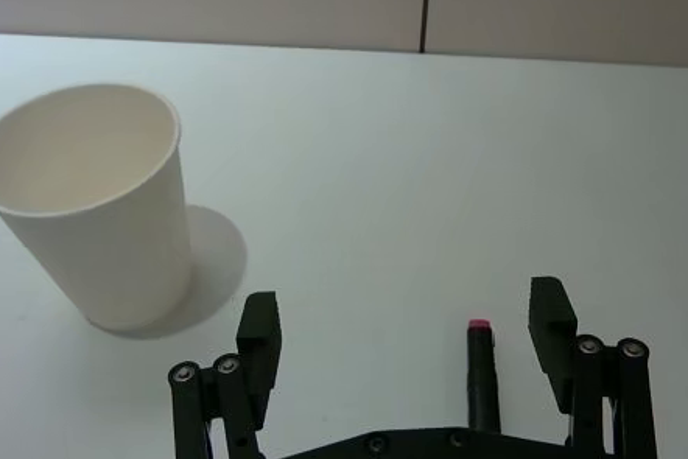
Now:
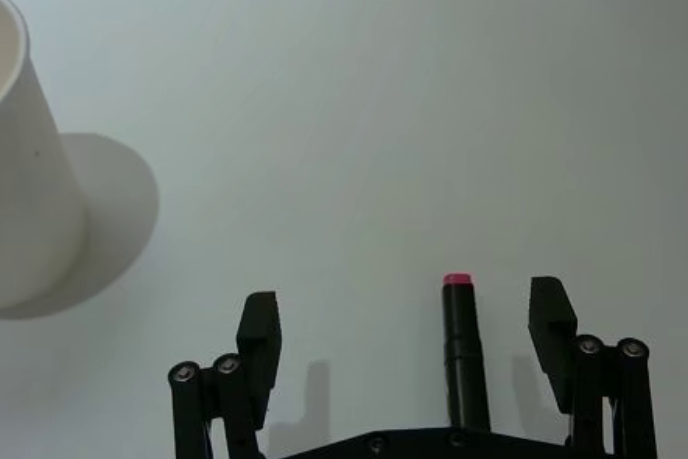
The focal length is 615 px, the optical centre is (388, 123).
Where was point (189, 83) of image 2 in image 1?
[272, 169]
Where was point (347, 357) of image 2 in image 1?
[389, 384]
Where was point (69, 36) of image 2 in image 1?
[182, 133]
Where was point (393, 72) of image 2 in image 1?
[433, 164]
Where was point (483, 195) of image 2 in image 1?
[505, 262]
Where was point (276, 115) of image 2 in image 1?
[339, 196]
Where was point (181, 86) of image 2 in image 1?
[266, 171]
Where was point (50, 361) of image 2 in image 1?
[159, 374]
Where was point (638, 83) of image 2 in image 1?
[642, 176]
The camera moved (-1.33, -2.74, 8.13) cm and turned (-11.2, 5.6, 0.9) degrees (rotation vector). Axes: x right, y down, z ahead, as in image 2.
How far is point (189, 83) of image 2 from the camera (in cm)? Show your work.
Match in image 1: (272, 169)
Lens distortion: small
Corrected for the turn = (272, 169) rotated by (11.2, -5.6, -0.9) degrees = (207, 50)
Parallax in y = 50 − 83 = -33 px
Pixels from centre = 50 − 123 = -73 px
Depth = (focal length × move down − pixels from centre × move ahead) / parallax = (615 × (-2.74) − (-73) × 8.13) / (-33) = (-1685.1 − (-593.49)) / (-33) = -1091.61 / (-33) = 33.1 cm
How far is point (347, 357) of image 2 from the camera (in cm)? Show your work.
Match in image 1: (389, 384)
Lens distortion: small
Corrected for the turn = (389, 384) rotated by (11.2, -5.6, -0.9) degrees = (333, 253)
Parallax in y = 253 − 357 = -104 px
Pixels from centre = 253 − 123 = 130 px
Depth = (focal length × move down − pixels from centre × move ahead) / parallax = (615 × (-2.74) − 130 × 8.13) / (-104) = (-1685.1 − 1056.9) / (-104) = -2742 / (-104) = 26.4 cm
